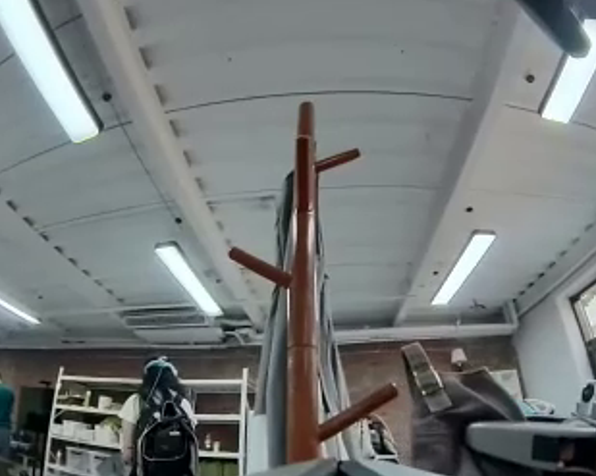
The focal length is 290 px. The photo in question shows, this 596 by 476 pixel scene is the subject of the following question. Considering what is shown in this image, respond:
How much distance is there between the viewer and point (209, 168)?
7.021ft

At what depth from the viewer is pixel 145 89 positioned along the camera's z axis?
1.602 m

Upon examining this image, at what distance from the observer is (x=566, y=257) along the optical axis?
2584 mm

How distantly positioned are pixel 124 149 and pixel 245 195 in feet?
3.061

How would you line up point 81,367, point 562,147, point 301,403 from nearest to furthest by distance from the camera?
point 301,403 < point 562,147 < point 81,367

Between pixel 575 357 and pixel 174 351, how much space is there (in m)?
5.520

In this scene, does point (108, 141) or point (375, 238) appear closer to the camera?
point (108, 141)

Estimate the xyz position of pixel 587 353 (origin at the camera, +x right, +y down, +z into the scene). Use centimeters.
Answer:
(345.5, 115.0, 228.0)

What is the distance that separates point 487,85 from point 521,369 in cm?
388.4

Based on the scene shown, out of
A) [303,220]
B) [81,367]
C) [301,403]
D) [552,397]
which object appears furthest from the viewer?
[81,367]

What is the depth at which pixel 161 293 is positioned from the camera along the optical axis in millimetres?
3534

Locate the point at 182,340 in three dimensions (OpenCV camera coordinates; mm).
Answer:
(-1774, 1448, 4090)

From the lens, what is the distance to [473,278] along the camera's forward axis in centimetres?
313.5

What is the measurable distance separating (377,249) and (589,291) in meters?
2.784

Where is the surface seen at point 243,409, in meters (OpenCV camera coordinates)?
(-0.656, 1.857, 2.840)

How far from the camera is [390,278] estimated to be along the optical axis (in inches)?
126.13

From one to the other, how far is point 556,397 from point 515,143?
315.4 cm

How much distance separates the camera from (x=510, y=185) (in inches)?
81.60

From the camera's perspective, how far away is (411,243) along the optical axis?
271.3 centimetres

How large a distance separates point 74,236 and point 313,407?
3.282m

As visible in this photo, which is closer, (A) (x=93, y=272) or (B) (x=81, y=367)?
(A) (x=93, y=272)

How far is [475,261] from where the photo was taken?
2242 millimetres

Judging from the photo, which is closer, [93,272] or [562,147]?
[562,147]
